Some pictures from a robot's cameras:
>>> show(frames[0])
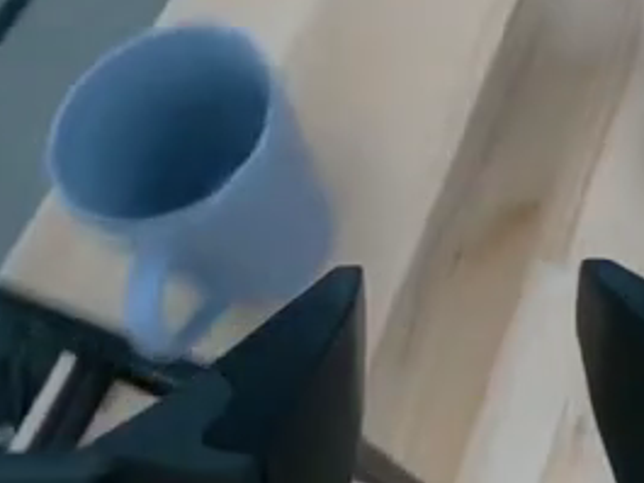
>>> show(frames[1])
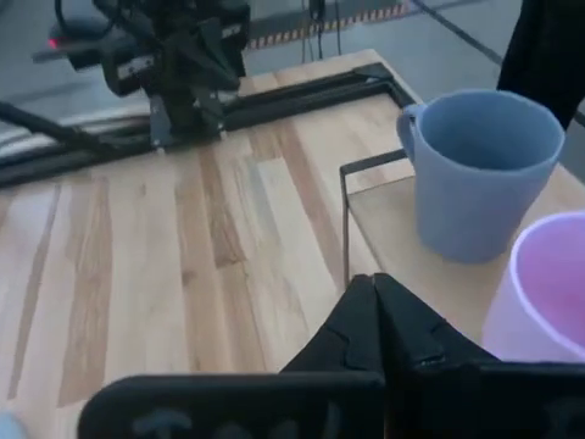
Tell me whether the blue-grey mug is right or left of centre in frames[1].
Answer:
Right.
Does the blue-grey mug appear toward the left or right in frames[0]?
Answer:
Left.
